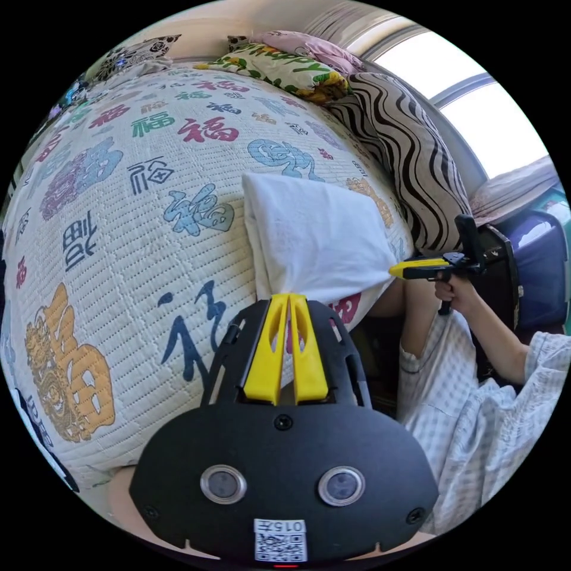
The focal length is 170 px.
What depth does the camera see the spot at pixel (219, 179) at?
[1] 89.2 cm
[2] 41.6 cm
[3] 9.0 cm
[4] 19.4 cm
[4]

What depth does the camera see the spot at pixel (232, 154) at?
[1] 31.2 cm
[2] 21.3 cm
[3] 14.5 cm
[2]

What depth does the camera see the spot at pixel (379, 376) at?
[1] 29.2 cm
[2] 60.3 cm
[3] 86.7 cm
[4] 42.0 cm
[3]

